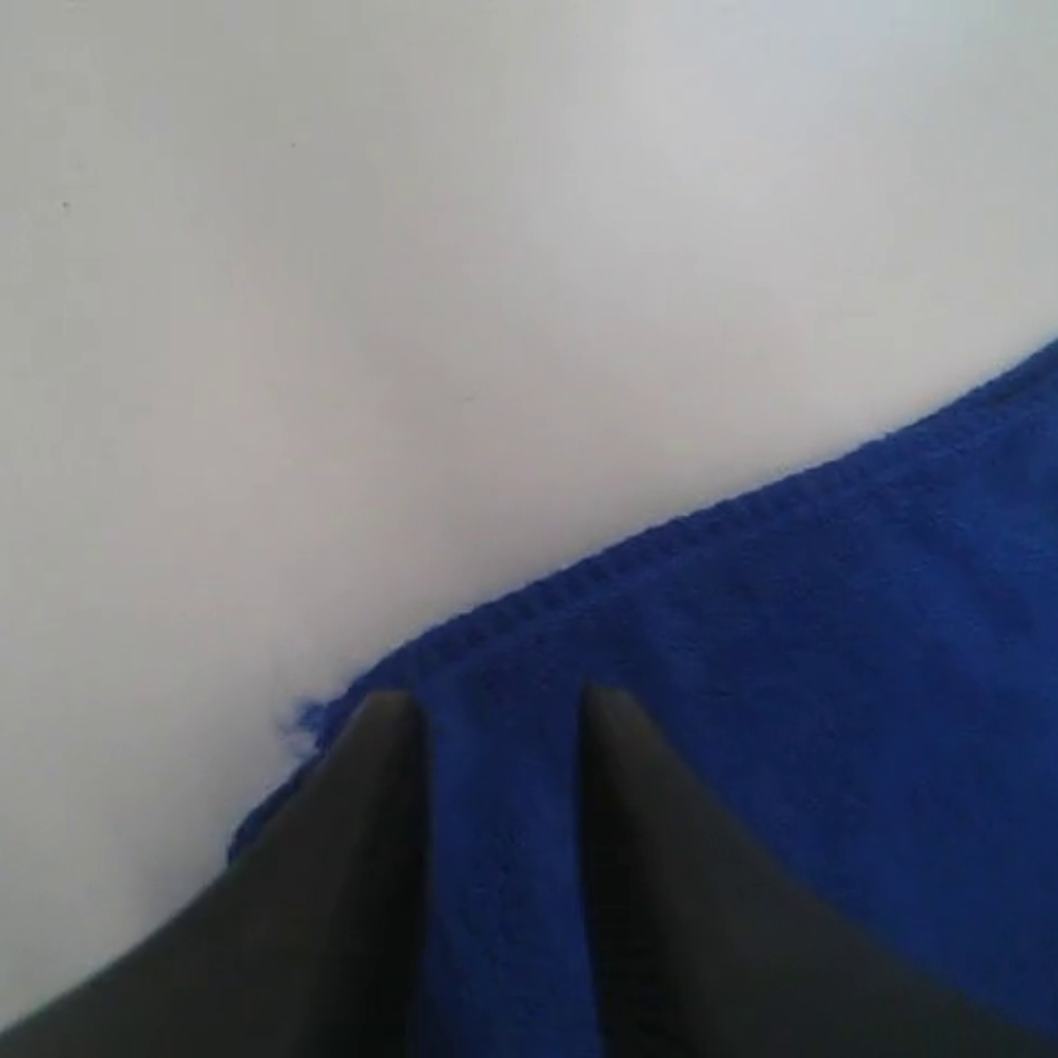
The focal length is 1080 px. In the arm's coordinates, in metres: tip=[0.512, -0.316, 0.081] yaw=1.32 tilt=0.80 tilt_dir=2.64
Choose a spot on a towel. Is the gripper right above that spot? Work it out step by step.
Towel: pixel (887, 664)
Spot straight below the gripper: (424, 811)
Gap right in the image ≈ 0.074 m
Gap up in the image ≈ 0.025 m
Image right, in the arm's axes = (cos(yaw), sin(yaw)) = (cos(1.32), sin(1.32)) = (0.248, 0.969)
Image up, in the arm's axes = (-sin(yaw), cos(yaw)) = (-0.969, 0.248)
Move = gap right * image right + gap up * image up = 0.074 * (0.248, 0.969) + 0.025 * (-0.969, 0.248) = (-0.006, 0.078) m
Target = tip + move = (0.512, -0.316) + (-0.006, 0.078) = (0.506, -0.238) m
Distance to move = sqrt((-0.006)^2 + 0.078^2) = 0.078 m
Lined up (within 0.02 m)? 0.078 >= 0.02, so no
